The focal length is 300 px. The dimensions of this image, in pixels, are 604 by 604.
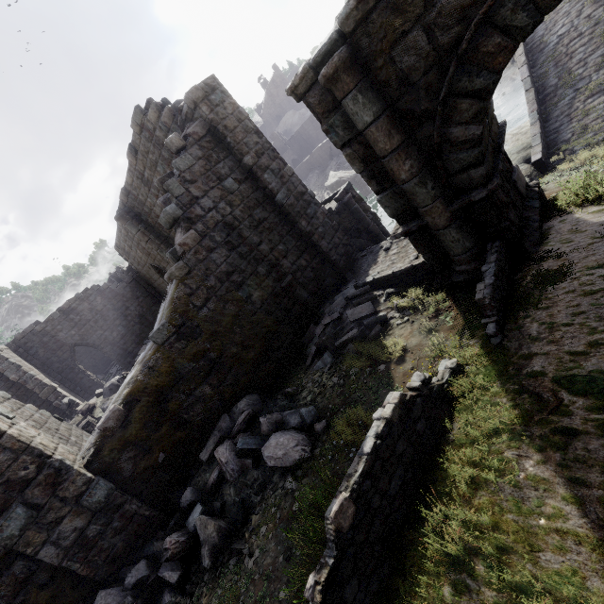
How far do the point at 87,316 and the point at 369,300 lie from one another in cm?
2304

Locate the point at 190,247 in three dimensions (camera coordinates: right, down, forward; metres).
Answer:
(-3.01, -1.46, 8.14)

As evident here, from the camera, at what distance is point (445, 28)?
4.40 meters

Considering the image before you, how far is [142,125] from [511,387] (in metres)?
12.9

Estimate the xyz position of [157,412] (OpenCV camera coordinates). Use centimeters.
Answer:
(-338, 258, 704)

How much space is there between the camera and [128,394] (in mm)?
6797

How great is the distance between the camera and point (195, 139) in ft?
28.4

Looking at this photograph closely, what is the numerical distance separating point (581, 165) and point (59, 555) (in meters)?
15.8

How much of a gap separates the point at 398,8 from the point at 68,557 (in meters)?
10.7

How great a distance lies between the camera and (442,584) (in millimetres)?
2895

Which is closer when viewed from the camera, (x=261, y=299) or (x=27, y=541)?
(x=27, y=541)

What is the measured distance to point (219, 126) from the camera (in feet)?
29.0

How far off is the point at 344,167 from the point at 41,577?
136ft

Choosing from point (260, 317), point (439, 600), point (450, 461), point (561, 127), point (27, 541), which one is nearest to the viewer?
point (439, 600)

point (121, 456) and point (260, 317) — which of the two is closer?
point (121, 456)

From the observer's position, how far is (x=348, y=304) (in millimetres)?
8953

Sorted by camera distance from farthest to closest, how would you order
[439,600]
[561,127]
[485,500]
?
[561,127] → [485,500] → [439,600]

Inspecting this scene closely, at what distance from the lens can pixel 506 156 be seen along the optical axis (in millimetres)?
7137

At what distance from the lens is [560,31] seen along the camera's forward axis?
42.8ft

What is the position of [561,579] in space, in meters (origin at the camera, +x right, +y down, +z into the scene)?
(2.08, 2.23, 2.43)

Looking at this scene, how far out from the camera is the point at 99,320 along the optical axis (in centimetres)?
2314

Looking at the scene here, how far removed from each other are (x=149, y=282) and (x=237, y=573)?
77.0ft

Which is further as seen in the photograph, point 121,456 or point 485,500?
point 121,456
